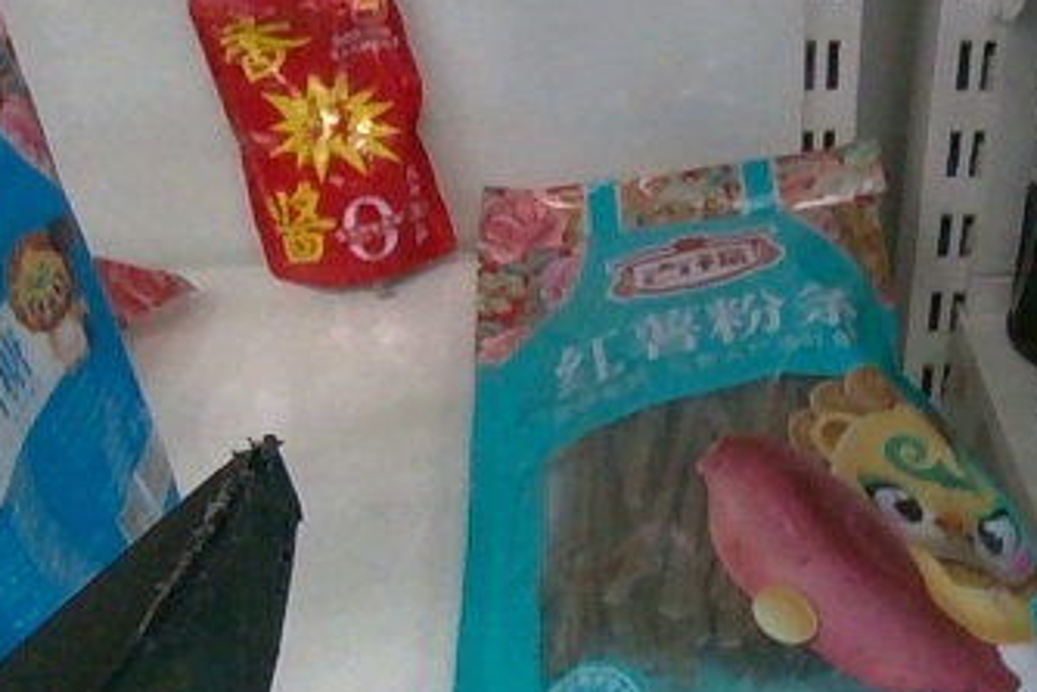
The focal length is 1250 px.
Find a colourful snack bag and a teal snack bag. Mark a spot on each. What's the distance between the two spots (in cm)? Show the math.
Colourful snack bag: pixel (308, 57), depth ≈ 57.2 cm
Teal snack bag: pixel (777, 668), depth ≈ 35.9 cm
Difference across the image ≈ 28.5 cm
Depth difference = 57.2 - 35.9 = 21.3 cm
Distance = sqrt(difference across the image^2 + depth difference^2) = sqrt(28.5^2 + 21.3^2) = 35.6 cm
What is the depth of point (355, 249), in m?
0.598
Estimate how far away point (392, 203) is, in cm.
59.7
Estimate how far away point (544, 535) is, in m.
0.433
